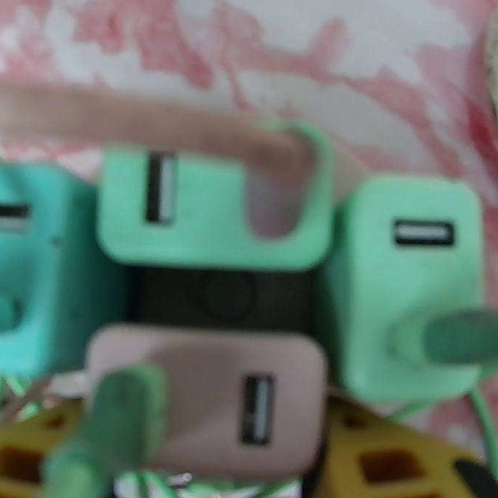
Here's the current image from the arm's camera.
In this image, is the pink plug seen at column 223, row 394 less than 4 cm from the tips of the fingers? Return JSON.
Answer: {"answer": true}
